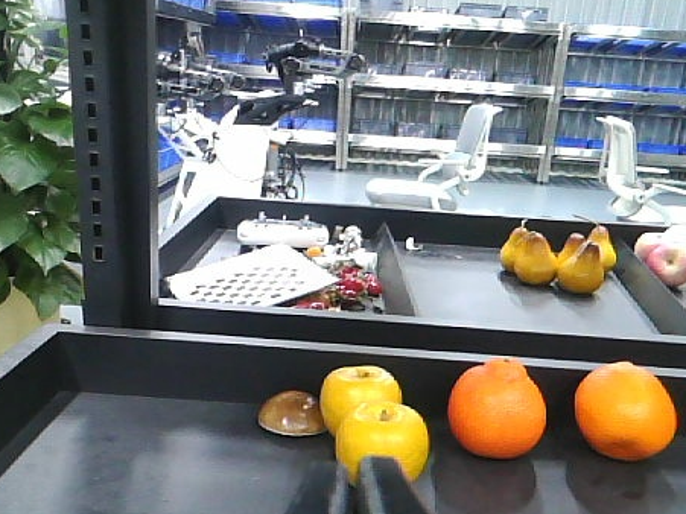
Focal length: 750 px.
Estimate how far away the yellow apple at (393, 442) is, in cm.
65.2
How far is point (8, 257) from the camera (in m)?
2.190
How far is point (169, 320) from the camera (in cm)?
90.0
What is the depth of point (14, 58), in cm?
215.6
